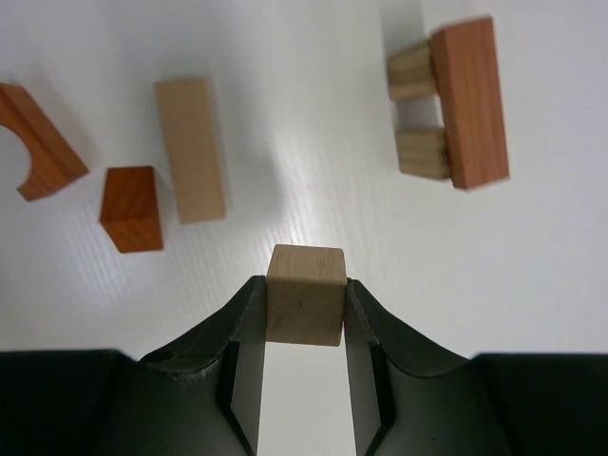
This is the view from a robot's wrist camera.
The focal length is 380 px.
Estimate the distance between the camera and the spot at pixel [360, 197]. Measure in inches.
11.0
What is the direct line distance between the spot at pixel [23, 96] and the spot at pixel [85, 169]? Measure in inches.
2.0
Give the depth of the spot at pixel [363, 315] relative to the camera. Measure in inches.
3.9
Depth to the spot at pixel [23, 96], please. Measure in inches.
8.5
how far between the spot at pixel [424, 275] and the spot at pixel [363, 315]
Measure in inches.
8.7
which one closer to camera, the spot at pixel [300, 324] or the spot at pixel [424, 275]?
spot at pixel [300, 324]
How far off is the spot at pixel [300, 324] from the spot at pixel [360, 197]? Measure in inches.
6.1
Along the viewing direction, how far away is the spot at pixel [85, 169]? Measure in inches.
9.3
